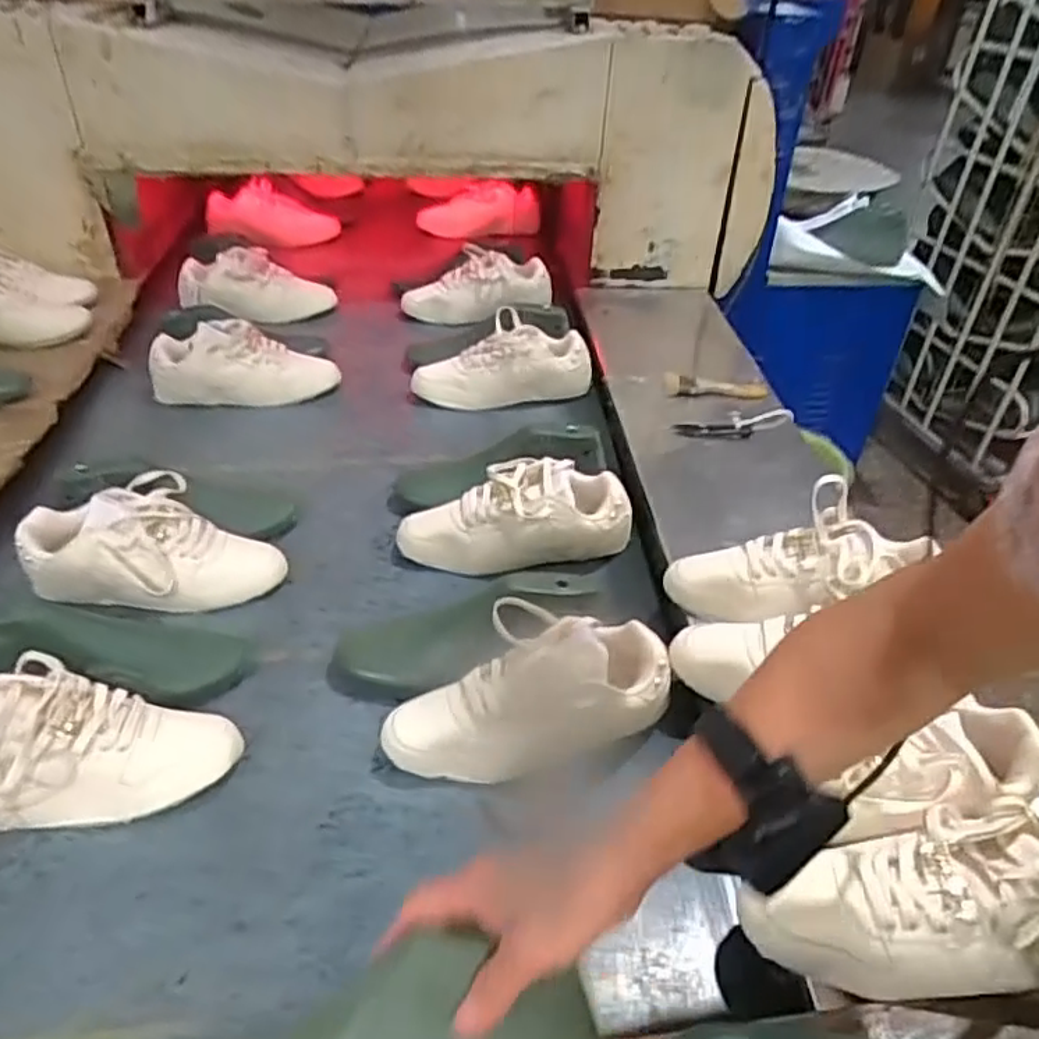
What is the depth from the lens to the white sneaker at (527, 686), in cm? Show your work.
Edge pixels: (379, 745), (661, 638)
True span parallel to the image plane ~ 26.3 cm
Apparent span = sqrt((661 - 379)**2 + (745 - 638)**2) = 302 px
Focal length ~ 780 px
Depth = focal length * true span / apparent span = 780 * 26.3 / 302 = 67.9 cm
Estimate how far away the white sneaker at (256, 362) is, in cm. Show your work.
Edge pixels: (147, 367), (339, 368)
True span parallel to the image plane ~ 27.3 cm
Apparent span = sqrt((339 - 147)**2 + (368 - 367)**2) = 192 px
Depth = focal length * true span / apparent span = 780 * 27.3 / 192 = 110.9 cm
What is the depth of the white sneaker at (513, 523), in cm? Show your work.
Edge pixels: (394, 538), (631, 503)
True span parallel to the image plane ~ 26.7 cm
Apparent span = sqrt((631 - 394)**2 + (538 - 503)**2) = 240 px
Depth = focal length * true span / apparent span = 780 * 26.7 / 240 = 86.8 cm
